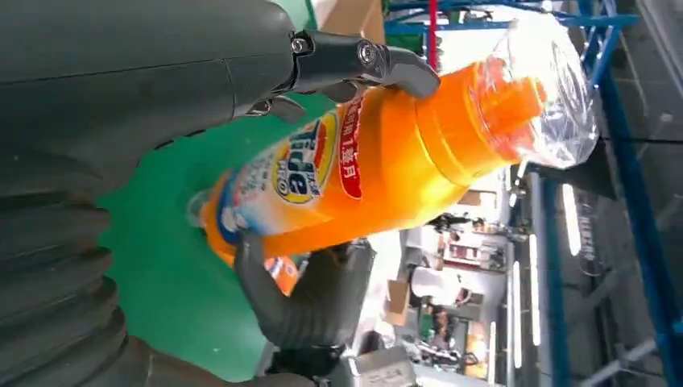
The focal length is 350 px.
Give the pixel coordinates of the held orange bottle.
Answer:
[379,165]

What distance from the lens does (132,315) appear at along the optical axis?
0.399m

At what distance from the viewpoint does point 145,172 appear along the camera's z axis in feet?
1.343

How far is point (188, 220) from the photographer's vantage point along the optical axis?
481 mm
